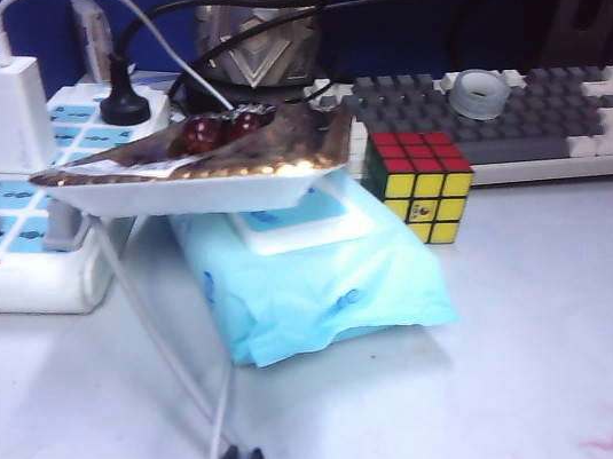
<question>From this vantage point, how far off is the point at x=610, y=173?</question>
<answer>16.9 inches.</answer>
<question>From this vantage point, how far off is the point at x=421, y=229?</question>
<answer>13.6 inches.</answer>
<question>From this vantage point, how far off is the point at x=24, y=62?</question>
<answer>13.1 inches.</answer>
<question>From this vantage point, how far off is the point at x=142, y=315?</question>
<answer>9.6 inches.</answer>
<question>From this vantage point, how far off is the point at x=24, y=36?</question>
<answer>18.0 inches.</answer>
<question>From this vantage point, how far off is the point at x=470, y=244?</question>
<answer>13.9 inches.</answer>
